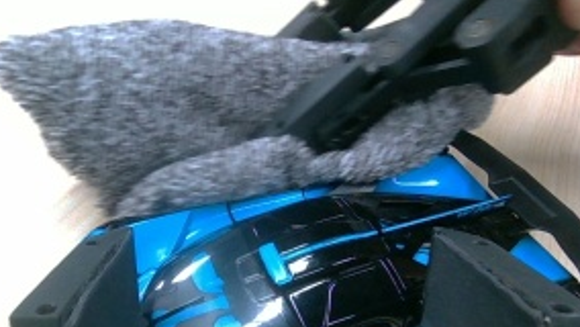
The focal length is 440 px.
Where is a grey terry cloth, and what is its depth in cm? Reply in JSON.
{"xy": [150, 95], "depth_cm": 11.9}
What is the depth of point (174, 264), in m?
0.111
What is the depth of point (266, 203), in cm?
12.5
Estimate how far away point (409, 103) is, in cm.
12.8
